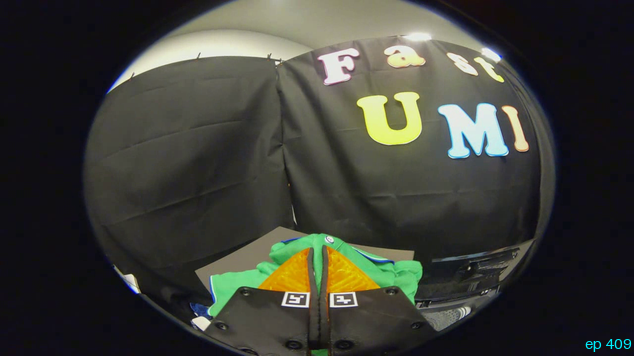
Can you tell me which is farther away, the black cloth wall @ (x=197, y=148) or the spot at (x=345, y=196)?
spot at (x=345, y=196)
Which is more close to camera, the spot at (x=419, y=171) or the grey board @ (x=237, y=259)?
grey board @ (x=237, y=259)
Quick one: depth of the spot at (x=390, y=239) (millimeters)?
807
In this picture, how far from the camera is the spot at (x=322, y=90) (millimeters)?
795
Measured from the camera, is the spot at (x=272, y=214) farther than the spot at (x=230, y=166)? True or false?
true
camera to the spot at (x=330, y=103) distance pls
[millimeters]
798
